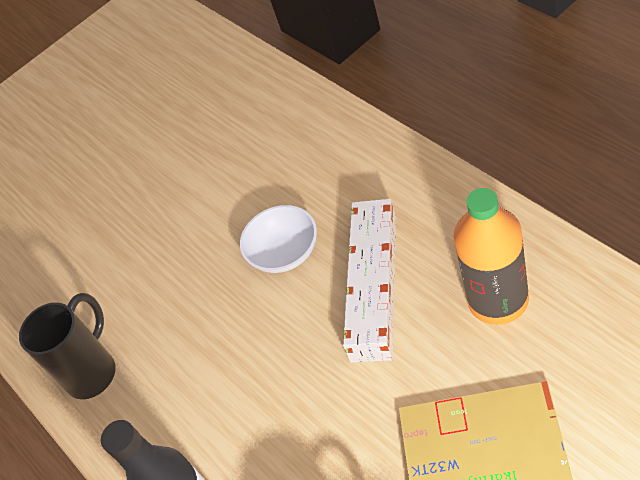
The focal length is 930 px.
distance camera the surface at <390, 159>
about 120 centimeters
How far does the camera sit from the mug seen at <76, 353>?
about 104 centimeters
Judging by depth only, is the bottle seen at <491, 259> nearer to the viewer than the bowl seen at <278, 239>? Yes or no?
yes
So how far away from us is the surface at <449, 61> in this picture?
about 215 centimeters
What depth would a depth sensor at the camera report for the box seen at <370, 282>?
about 105 centimeters
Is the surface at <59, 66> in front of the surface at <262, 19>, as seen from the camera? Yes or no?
yes
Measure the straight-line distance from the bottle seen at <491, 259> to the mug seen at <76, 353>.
about 47 centimeters
